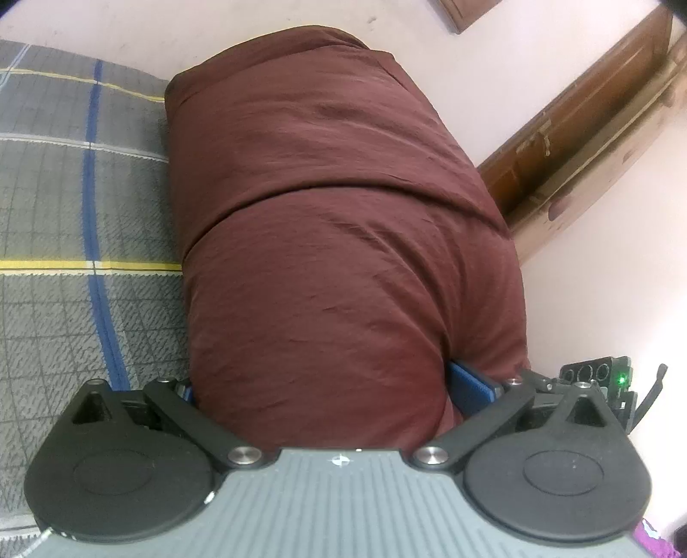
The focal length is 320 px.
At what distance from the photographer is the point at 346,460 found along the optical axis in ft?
0.204

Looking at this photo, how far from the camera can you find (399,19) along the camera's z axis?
0.401m

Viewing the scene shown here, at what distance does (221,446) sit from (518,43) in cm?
89.3

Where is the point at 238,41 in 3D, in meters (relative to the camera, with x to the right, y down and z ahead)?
(-0.141, -0.337, 0.323)

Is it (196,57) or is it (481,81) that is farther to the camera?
(481,81)

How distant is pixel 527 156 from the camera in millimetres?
986

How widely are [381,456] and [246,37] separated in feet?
1.576

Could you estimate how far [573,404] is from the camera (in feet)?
0.245

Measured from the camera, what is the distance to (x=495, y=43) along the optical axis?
503 millimetres

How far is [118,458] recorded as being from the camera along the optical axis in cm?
5.1

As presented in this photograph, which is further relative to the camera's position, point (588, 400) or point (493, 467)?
point (588, 400)

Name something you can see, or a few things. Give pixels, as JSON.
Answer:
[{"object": "maroon padded garment", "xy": [335, 241]}, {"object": "grey sheet", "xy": [65, 206]}]

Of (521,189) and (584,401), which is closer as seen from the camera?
(584,401)

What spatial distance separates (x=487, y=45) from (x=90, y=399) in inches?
32.39

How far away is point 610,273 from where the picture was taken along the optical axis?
1.202 meters

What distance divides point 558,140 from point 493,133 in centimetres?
44.2

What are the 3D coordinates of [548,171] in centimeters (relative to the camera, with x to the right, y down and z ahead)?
(90.3, -51.3, 112.4)

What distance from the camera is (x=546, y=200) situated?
1.197m
